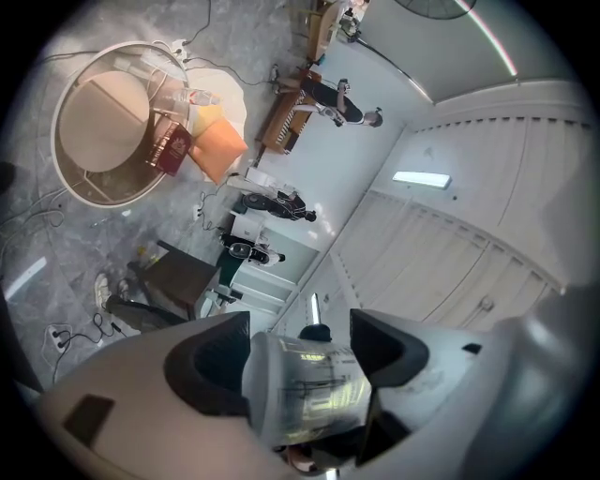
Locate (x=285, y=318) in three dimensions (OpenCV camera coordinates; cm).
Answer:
(-64.6, 299.1, 501.9)

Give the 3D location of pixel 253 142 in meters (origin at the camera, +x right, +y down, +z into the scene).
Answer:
(-0.953, -1.940, 2.361)

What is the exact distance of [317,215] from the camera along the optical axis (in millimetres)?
3675

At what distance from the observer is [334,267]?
341.6 centimetres

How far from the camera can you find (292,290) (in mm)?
4907

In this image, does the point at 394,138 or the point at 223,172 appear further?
the point at 394,138

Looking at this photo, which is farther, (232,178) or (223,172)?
(232,178)

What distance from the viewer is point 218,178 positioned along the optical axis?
3.540 ft

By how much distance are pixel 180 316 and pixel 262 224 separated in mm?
2610

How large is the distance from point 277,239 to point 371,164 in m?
3.252

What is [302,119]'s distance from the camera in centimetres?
254.0

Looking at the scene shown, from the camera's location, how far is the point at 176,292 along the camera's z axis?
888mm

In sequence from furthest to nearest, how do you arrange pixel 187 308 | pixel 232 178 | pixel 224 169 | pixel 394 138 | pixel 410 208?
pixel 394 138 → pixel 232 178 → pixel 410 208 → pixel 224 169 → pixel 187 308

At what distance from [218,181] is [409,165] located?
3.393 meters

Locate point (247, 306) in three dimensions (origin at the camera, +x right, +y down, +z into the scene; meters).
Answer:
(-2.179, 2.632, 5.177)

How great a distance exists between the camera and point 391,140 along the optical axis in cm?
284.9

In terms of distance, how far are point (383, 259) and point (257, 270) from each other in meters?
3.716

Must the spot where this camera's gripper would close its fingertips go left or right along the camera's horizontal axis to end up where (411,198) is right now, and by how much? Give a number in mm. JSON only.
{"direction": "right", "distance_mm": 1829}

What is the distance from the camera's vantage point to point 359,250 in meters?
3.037

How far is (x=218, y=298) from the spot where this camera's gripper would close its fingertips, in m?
1.768

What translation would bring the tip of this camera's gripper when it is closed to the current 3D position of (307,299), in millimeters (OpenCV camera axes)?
(169, 1771, 4070)

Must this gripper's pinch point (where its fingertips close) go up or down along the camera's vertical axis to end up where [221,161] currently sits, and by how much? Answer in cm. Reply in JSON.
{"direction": "up", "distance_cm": 74.3}

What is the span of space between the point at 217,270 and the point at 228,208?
1.996 meters

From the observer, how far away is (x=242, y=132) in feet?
3.938

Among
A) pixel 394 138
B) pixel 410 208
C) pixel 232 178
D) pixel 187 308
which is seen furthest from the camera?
pixel 394 138

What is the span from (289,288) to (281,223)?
7.971ft

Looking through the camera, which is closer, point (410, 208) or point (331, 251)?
point (410, 208)
